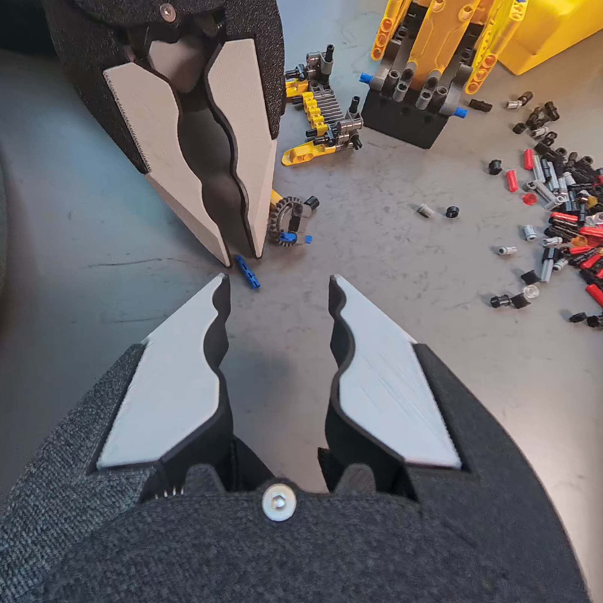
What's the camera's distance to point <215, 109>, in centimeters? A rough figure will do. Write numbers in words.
fourteen centimetres
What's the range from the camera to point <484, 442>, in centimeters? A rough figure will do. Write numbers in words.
seven centimetres
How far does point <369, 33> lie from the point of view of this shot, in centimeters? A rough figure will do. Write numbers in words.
twenty-seven centimetres
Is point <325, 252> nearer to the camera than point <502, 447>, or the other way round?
point <502, 447>
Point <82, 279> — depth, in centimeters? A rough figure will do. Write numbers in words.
seventeen centimetres
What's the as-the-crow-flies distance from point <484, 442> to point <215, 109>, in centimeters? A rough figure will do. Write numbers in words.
sixteen centimetres
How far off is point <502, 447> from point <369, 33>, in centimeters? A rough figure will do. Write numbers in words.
thirty-three centimetres
